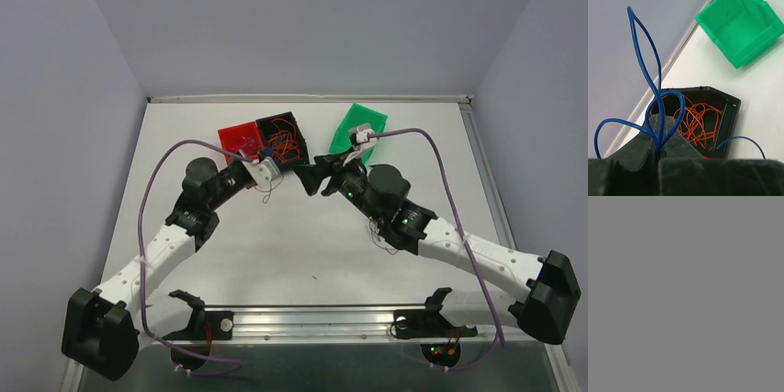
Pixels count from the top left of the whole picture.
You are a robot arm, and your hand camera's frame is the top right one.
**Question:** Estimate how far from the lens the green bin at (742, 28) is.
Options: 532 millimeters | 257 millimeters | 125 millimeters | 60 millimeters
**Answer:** 532 millimeters

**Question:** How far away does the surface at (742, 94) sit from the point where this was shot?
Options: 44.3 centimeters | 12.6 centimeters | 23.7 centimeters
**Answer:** 44.3 centimeters

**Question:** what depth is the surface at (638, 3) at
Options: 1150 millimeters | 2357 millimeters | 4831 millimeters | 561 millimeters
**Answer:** 561 millimeters

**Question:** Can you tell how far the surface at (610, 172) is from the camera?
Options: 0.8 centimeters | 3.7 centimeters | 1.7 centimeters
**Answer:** 3.7 centimeters

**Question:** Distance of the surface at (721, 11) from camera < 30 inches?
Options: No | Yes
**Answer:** Yes

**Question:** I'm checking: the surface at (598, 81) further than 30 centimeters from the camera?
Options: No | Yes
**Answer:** Yes

